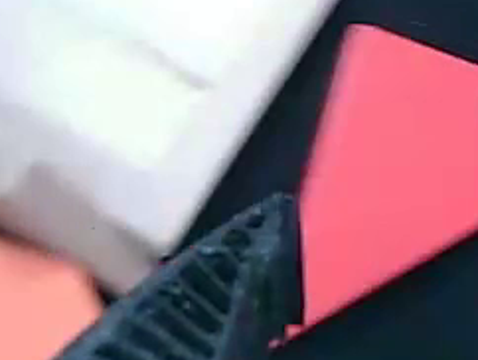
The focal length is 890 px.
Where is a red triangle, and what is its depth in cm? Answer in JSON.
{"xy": [439, 145], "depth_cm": 17.9}
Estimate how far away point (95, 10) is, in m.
0.177
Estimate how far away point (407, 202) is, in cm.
17.4
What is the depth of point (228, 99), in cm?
17.3
